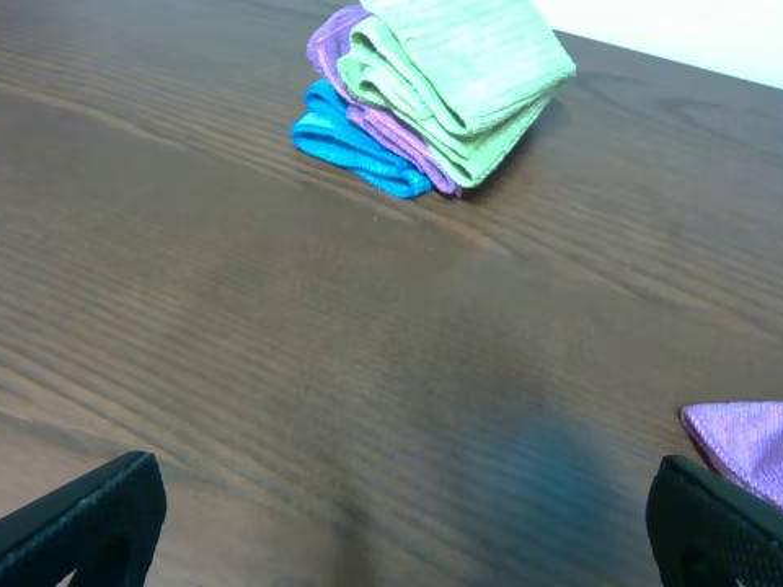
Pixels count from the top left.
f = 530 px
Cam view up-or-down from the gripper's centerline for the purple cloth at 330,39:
up
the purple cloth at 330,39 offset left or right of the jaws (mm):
left by 42
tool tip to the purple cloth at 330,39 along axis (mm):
278
